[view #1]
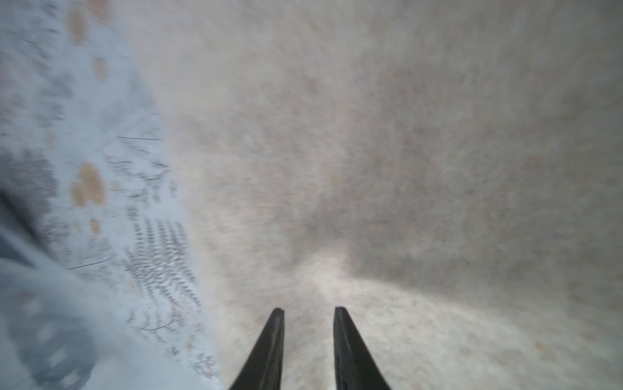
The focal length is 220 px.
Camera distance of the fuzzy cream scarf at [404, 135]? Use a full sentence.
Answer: From the lens, the fuzzy cream scarf at [404, 135] is about 0.087 metres away.
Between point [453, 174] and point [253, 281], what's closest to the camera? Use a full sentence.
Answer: Between point [453, 174] and point [253, 281], the one that comes first in depth is point [453, 174].
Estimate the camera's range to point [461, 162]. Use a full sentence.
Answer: The range from the camera to point [461, 162] is 0.081 metres.
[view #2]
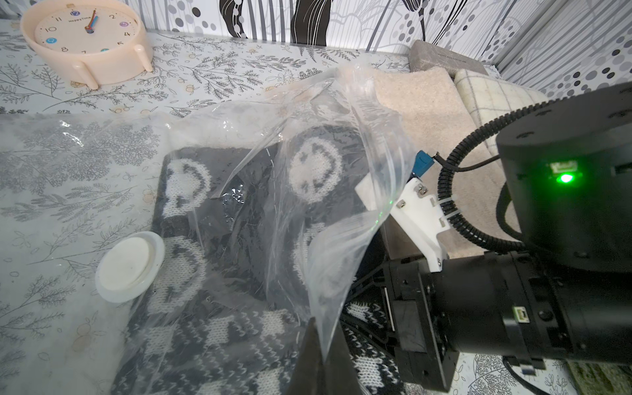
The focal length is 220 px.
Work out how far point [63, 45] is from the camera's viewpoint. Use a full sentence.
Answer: The camera's distance to point [63, 45] comes out to 0.275 metres.
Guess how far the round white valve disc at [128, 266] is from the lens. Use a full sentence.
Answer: The round white valve disc at [128, 266] lies at roughly 0.192 metres from the camera.
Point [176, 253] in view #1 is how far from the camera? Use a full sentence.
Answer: The camera is separated from point [176, 253] in view #1 by 0.217 metres.
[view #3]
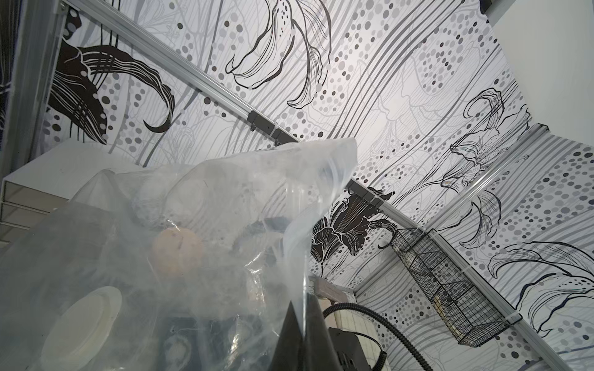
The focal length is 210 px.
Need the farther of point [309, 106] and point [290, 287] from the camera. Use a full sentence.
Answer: Depth comparison of point [309, 106] and point [290, 287]: the farther is point [309, 106].
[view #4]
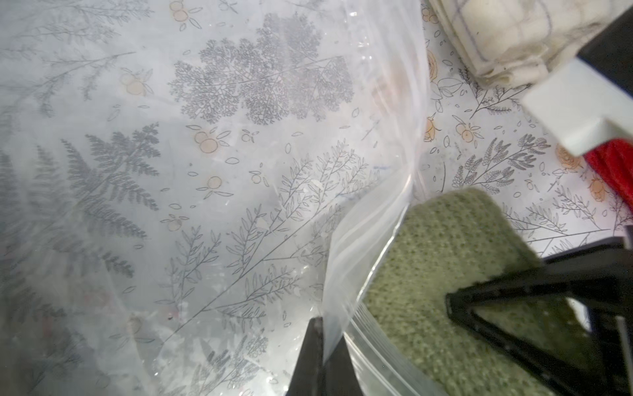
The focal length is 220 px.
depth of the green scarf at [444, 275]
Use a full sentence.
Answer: The green scarf at [444, 275] is at a depth of 0.123 metres.
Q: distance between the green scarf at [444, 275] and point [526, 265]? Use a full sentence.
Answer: The Euclidean distance from the green scarf at [444, 275] to point [526, 265] measures 0.040 metres.
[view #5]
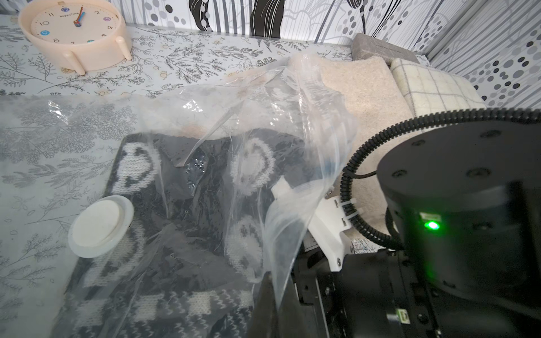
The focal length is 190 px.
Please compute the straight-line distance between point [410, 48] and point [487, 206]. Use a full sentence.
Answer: Between point [410, 48] and point [487, 206], the distance is 0.689 metres.
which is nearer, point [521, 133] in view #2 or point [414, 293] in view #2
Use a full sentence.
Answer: Of point [521, 133] in view #2 and point [414, 293] in view #2, the shallower in depth is point [521, 133] in view #2.
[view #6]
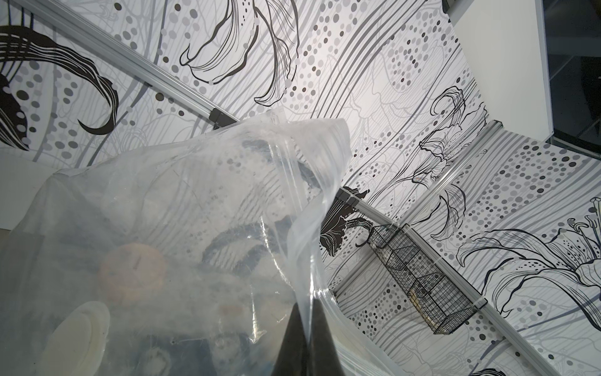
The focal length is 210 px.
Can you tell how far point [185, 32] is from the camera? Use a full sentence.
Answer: The depth of point [185, 32] is 0.401 metres.
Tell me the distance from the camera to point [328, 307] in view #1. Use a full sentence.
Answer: Measured from the camera, point [328, 307] in view #1 is 0.117 metres away.
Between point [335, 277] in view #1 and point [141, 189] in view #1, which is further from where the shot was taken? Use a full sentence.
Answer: Comparing point [141, 189] in view #1 with point [335, 277] in view #1, the object at greater depth is point [141, 189] in view #1.
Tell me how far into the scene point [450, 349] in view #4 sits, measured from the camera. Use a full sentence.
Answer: Point [450, 349] in view #4 appears at a camera distance of 0.113 metres.
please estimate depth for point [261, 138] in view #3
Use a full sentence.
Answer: The camera is separated from point [261, 138] in view #3 by 0.574 metres.
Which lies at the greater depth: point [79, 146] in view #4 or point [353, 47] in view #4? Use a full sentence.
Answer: Between point [79, 146] in view #4 and point [353, 47] in view #4, the one lying at greater depth is point [353, 47] in view #4.
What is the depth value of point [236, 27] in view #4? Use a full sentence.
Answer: In camera coordinates, point [236, 27] in view #4 has a depth of 0.168 metres.
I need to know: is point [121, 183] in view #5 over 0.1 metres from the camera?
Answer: Yes.
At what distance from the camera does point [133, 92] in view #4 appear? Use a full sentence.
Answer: The camera is separated from point [133, 92] in view #4 by 0.147 metres.
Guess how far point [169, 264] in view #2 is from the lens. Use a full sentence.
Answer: Relative to the camera, point [169, 264] in view #2 sits at a depth of 0.214 metres.
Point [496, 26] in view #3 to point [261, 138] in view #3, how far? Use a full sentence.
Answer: Going straight from point [496, 26] in view #3 to point [261, 138] in view #3 covers 0.706 metres.
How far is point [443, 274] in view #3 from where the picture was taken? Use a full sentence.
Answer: From where the picture was taken, point [443, 274] in view #3 is about 0.773 metres away.
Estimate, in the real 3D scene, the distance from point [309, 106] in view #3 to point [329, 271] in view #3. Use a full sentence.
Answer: The estimated distance from point [329, 271] in view #3 to point [309, 106] in view #3 is 0.679 metres.
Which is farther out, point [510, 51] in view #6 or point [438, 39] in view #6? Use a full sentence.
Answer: Comparing how far point [510, 51] in view #6 and point [438, 39] in view #6 are from the camera, the farther is point [510, 51] in view #6.
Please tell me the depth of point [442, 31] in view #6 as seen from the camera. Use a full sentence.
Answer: The depth of point [442, 31] in view #6 is 0.582 metres.
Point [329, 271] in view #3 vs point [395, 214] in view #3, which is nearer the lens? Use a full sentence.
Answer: Of point [395, 214] in view #3 and point [329, 271] in view #3, the one nearer the lens is point [395, 214] in view #3.
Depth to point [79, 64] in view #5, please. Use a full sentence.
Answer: Point [79, 64] in view #5 lies at roughly 0.279 metres from the camera.
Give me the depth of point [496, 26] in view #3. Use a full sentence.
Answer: The estimated depth of point [496, 26] in view #3 from the camera is 0.574 metres.
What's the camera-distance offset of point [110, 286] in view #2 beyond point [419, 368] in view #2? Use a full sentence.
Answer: Taking point [419, 368] in view #2 as the reference, point [110, 286] in view #2 is farther away by 0.062 metres.
